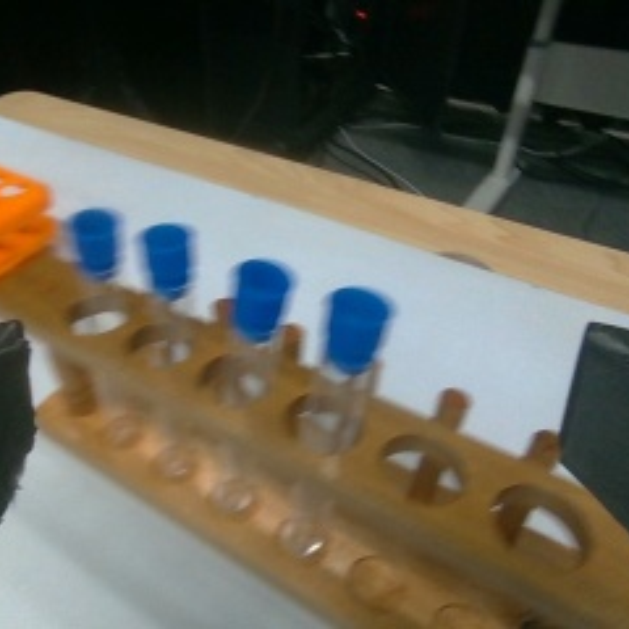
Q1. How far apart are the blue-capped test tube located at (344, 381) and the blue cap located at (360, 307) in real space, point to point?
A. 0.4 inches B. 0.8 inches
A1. B

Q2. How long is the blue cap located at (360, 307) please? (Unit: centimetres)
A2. 2.1 centimetres

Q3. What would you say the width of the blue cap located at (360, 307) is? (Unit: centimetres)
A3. 1.3 centimetres

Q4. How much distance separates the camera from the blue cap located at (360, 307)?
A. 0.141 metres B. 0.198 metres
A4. A

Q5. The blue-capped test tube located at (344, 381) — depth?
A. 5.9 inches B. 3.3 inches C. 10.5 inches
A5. A

